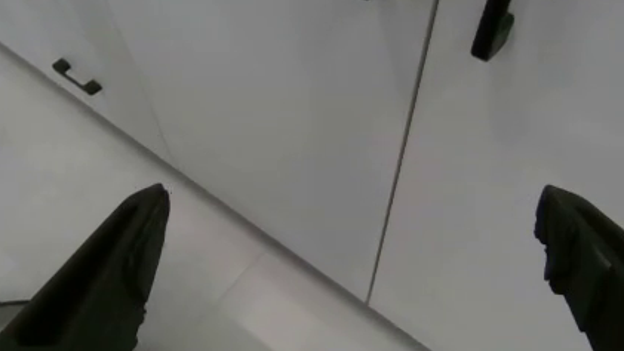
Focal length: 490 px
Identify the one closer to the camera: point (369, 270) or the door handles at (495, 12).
The nearer one is the door handles at (495, 12).
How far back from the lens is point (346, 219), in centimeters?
Somewhere near 54.5 cm.
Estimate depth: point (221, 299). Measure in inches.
It's roughly 30.5 in from the lens.
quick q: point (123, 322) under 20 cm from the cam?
Yes.
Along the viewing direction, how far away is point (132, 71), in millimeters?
Somewhere near 662 mm.
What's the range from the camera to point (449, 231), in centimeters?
Its depth is about 41.9 cm.
